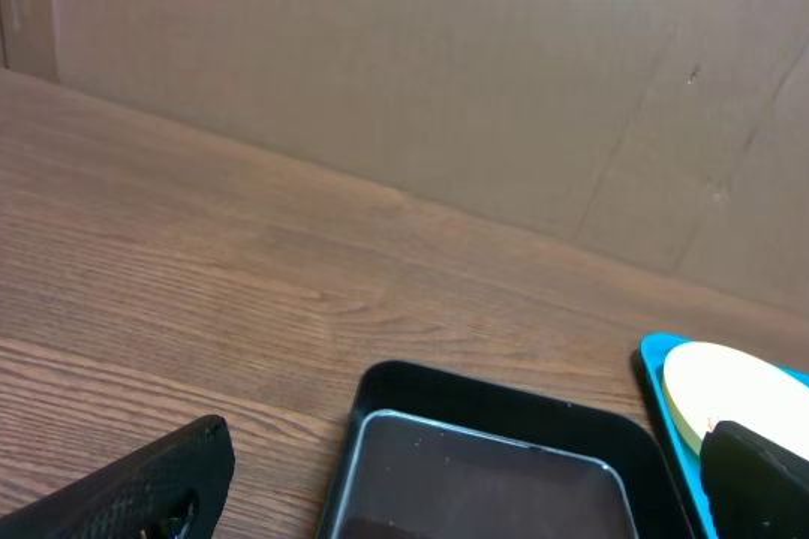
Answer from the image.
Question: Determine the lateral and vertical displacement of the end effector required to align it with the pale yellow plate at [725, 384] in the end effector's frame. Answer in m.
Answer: To line the gripper up with the pale yellow plate at [725, 384] in its own frame, it should move 0.236 m right and 0.217 m down.

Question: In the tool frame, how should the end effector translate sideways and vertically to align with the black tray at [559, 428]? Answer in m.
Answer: Aligning the claw with the black tray at [559, 428] in gripper coordinates takes 0.058 m right and 0.155 m down.

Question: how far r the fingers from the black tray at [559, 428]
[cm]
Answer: Measured from the fingertips, the black tray at [559, 428] is 23.3 cm away.

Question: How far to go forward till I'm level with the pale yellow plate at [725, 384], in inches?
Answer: Along where the gripper points, the separation between its tips and the pale yellow plate at [725, 384] is 11.2 in.

